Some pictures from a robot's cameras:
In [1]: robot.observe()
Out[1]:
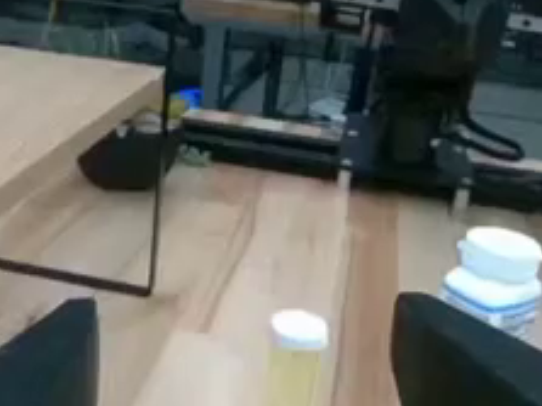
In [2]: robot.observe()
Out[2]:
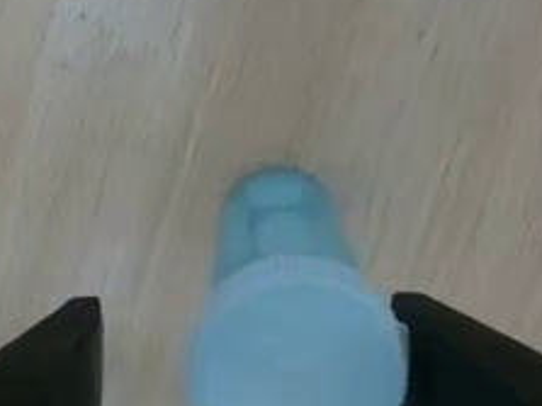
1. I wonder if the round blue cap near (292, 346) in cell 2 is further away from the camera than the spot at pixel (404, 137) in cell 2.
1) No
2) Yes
1) No
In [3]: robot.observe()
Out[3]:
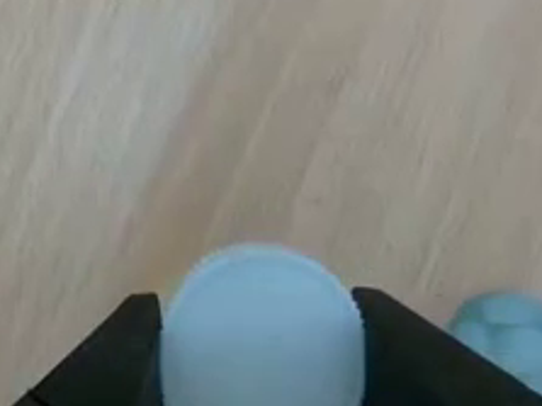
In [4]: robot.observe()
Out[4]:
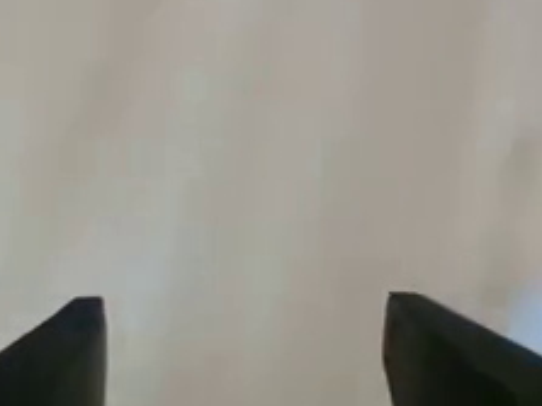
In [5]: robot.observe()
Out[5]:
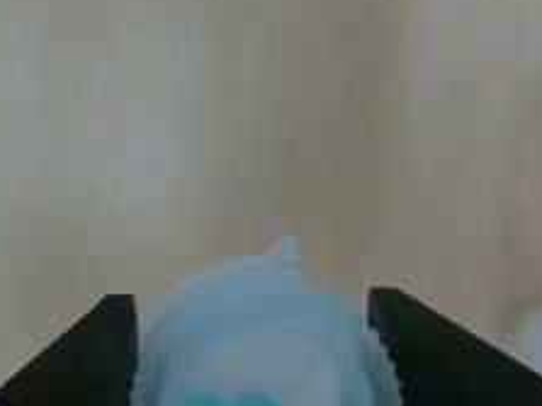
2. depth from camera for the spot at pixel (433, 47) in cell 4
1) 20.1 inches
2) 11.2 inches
2) 11.2 inches
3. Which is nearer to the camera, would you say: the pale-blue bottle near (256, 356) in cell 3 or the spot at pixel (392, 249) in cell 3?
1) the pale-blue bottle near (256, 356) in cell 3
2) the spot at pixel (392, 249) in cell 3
1) the pale-blue bottle near (256, 356) in cell 3
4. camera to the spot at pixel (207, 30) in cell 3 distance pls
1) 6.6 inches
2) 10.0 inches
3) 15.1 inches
1) 6.6 inches
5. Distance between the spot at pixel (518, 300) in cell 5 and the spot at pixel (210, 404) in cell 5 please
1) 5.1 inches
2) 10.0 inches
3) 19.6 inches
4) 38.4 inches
2) 10.0 inches
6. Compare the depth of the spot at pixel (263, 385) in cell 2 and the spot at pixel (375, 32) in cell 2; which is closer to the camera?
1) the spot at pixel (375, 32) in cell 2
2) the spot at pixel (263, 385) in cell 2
2) the spot at pixel (263, 385) in cell 2
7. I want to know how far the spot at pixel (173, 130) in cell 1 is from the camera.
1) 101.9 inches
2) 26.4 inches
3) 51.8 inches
2) 26.4 inches
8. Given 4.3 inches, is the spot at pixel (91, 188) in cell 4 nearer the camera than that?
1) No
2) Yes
1) No
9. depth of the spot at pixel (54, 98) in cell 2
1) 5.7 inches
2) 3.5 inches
1) 5.7 inches
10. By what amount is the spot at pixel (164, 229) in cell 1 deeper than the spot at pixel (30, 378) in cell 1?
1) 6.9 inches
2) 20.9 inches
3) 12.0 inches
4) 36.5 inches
2) 20.9 inches
